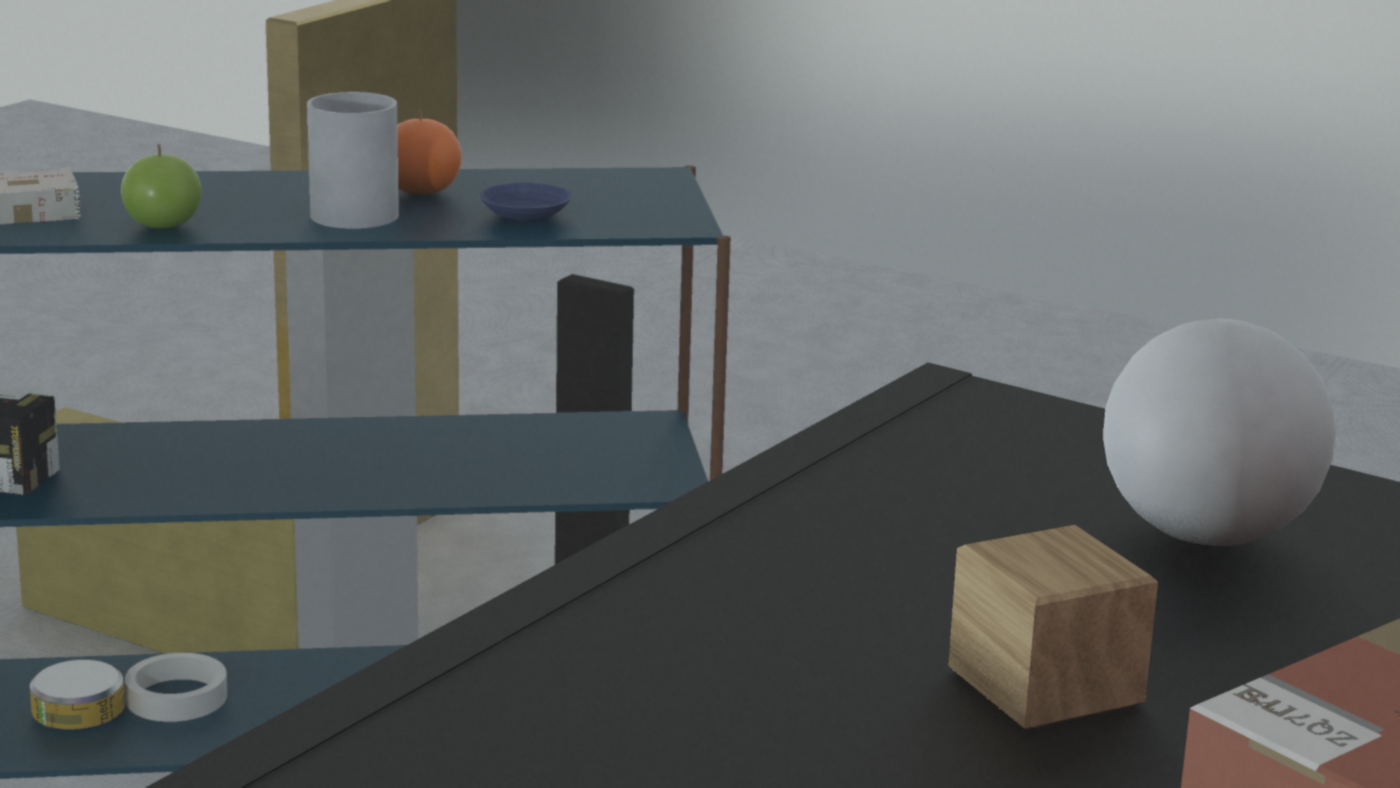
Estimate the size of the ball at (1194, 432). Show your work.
Real span ~ 5.5 cm
Opposite edges: (1104, 432), (1335, 432)
Span in pixels = 1335 - 1104 = 231 px
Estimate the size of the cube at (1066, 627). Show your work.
Real span ~ 4.3 cm
Opposite edges: (952, 619), (1151, 634)
Span in pixels = sqrt((1151 - 952)**2 + (634 - 619)**2) = 200 px
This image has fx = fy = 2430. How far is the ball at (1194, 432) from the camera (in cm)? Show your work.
Distance from the camera = focal length * real span / span in pixels = 2430 * 5.5 / 231 = 57.9 cm
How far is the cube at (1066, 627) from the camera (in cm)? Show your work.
Distance from the camera = focal length * real span / span in pixels = 2430 * 4.3 / 200 = 52.2 cm
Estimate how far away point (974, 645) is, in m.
0.531
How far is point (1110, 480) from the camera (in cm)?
65.0
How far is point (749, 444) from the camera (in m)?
4.315
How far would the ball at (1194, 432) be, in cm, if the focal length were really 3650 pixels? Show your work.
Distance from the camera = focal length * real span / span in pixels = 3650 * 5.5 / 231 = 86.9 cm
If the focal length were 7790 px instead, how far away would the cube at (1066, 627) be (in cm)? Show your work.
Distance from the camera = focal length * real span / span in pixels = 7790 * 4.3 / 200 = 167.5 cm
